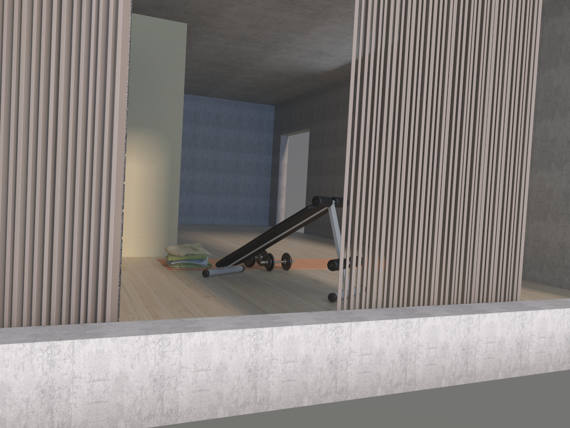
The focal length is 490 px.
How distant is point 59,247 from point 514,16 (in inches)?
92.0

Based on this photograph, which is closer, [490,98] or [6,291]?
[6,291]

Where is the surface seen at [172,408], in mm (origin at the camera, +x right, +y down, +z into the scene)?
(-378, 656, 1665)

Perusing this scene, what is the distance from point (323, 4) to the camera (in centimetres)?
520

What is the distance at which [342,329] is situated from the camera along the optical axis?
192 centimetres

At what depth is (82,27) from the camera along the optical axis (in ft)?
5.50

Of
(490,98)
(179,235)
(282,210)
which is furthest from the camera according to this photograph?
(282,210)

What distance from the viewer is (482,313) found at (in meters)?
2.21

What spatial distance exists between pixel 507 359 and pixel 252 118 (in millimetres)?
9509

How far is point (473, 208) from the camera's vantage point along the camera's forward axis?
2.43 m

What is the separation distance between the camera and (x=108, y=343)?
5.14 ft

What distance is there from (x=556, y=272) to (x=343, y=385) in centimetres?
367

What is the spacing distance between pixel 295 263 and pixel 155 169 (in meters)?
1.81

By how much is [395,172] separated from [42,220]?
4.83 ft

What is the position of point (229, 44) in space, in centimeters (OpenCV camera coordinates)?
(-77, -234, 683)

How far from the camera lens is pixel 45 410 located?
4.94 feet

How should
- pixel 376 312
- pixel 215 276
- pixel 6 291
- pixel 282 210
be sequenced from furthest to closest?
pixel 282 210, pixel 215 276, pixel 376 312, pixel 6 291

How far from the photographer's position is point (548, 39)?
4905mm

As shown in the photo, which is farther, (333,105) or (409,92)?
(333,105)

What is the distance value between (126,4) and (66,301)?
1062mm

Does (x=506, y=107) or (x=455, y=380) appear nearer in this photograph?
(x=455, y=380)

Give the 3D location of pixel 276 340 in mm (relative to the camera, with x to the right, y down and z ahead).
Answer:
(-30, 461, 1806)

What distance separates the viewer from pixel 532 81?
254 centimetres
